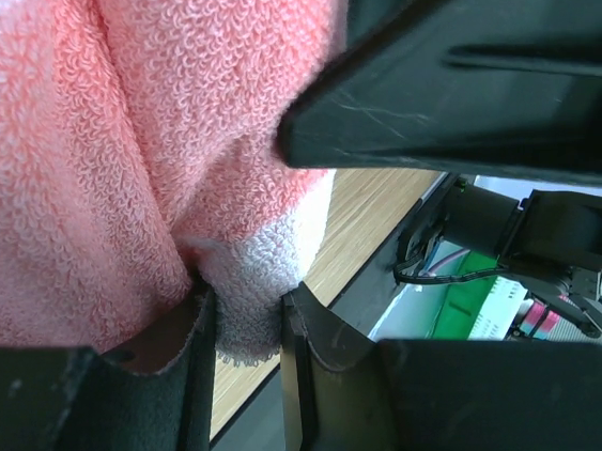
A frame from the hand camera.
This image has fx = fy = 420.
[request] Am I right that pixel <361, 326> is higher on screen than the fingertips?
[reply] No.
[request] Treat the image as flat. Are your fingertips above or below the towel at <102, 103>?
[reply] In the image, the fingertips are below the towel at <102, 103>.
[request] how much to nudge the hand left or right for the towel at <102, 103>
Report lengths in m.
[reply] For the towel at <102, 103>: 0.030 m to the left.
